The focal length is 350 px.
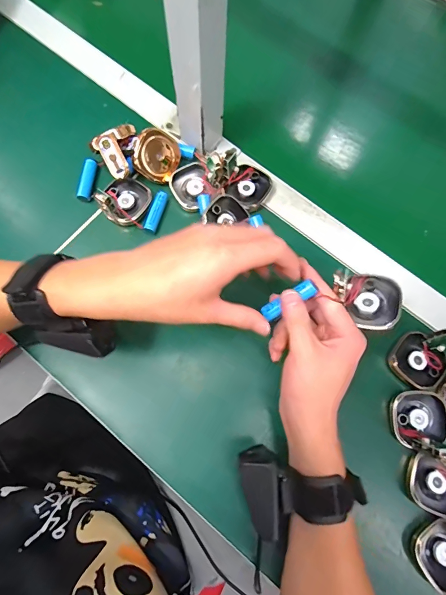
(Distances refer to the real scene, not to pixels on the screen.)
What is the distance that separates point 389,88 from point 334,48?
37.1 cm

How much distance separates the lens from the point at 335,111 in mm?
743

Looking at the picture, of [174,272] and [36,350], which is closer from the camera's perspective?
[174,272]

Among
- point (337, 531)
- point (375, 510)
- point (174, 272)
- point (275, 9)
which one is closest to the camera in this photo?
point (174, 272)

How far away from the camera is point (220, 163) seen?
0.383 m

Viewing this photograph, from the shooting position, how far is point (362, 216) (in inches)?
38.18

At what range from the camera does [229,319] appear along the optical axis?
0.270 m

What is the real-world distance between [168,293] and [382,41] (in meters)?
0.969

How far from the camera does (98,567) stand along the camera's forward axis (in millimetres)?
314

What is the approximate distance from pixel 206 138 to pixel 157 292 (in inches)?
9.91

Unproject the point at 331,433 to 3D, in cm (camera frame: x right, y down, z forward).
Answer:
(8.6, 10.8, 27.7)

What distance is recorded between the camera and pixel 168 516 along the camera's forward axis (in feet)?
1.503

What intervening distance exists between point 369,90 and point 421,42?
0.450ft

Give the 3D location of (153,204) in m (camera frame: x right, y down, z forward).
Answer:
(-0.080, -0.106, 0.402)

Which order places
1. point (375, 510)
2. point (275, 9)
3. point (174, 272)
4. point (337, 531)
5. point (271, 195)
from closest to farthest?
point (174, 272) → point (337, 531) → point (375, 510) → point (271, 195) → point (275, 9)

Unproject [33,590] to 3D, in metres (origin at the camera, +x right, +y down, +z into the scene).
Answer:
(-0.142, 0.220, 0.263)

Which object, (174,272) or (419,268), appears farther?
(419,268)

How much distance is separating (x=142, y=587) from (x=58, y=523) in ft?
0.319

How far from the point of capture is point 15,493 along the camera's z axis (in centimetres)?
32.6

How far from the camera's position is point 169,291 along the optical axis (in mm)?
248

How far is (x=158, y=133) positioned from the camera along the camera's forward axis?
39.7 cm

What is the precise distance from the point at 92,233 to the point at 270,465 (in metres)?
0.308

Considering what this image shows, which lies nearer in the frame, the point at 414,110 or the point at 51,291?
the point at 51,291
